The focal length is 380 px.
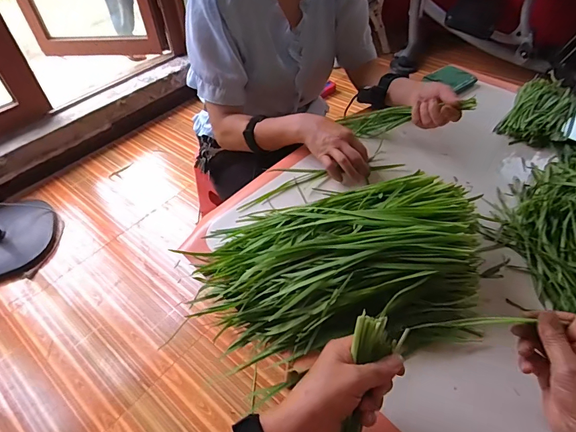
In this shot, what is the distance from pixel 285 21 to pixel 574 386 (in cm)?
74.7

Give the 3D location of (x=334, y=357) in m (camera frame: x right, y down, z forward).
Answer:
(0.045, 0.135, 0.360)

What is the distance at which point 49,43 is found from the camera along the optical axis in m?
2.27

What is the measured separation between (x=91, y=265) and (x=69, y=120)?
0.84m

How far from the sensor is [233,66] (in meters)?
0.76

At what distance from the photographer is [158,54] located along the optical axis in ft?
7.60

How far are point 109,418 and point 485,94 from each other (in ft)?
4.26

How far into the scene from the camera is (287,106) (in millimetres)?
882

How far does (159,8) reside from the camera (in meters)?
2.19

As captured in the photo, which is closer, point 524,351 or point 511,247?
point 524,351

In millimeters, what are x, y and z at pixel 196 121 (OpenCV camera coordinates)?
(-239, -246, 980)

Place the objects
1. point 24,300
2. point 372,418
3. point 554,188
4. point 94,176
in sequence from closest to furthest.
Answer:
point 372,418
point 554,188
point 24,300
point 94,176

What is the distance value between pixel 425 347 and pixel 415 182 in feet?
0.71

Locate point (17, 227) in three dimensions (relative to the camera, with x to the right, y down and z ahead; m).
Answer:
(-1.117, 0.046, 1.528)

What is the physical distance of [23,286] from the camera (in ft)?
4.51

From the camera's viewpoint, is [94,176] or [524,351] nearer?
[524,351]

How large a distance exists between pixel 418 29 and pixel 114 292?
2383 millimetres

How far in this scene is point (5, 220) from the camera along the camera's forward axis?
1.55 m

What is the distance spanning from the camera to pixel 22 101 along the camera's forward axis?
1.73 metres

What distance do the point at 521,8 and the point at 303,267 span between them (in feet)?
8.24

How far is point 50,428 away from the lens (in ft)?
3.49

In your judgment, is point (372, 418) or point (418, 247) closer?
point (372, 418)

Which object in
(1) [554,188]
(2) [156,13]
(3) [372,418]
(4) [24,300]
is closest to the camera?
(3) [372,418]
